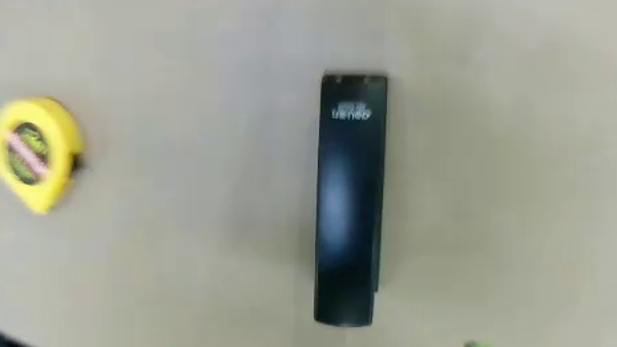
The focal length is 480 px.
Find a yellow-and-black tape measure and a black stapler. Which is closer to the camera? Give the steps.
Yellow-and-black tape measure: pixel (33, 153), depth ≈ 24.4 cm
Black stapler: pixel (351, 198), depth ≈ 20.8 cm
Comparison: 20.8 < 24.4
Answer: black stapler
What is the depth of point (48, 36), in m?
0.242
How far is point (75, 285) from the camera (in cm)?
29.6
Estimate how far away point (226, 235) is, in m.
0.270
